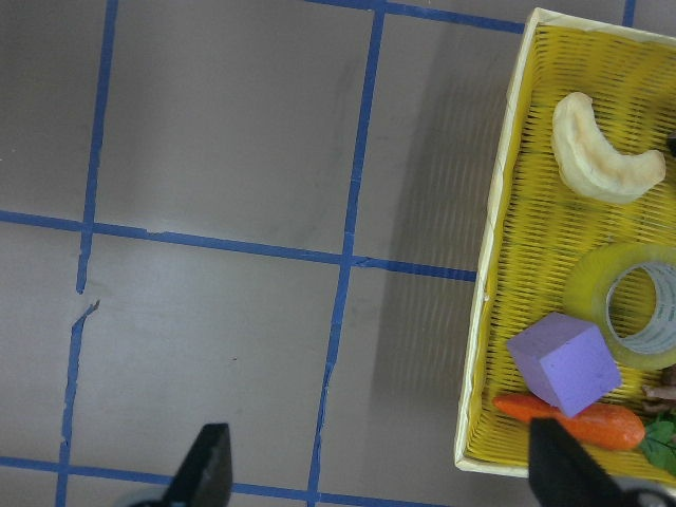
Prompt: What depth does the camera see the tray at? In cm, please. Not visible? Then just say "absent".
Response: The tray sits about 41.4 centimeters away.

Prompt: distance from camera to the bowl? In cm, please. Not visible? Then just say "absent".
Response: absent

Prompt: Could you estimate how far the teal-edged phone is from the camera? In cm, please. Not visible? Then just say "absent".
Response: absent

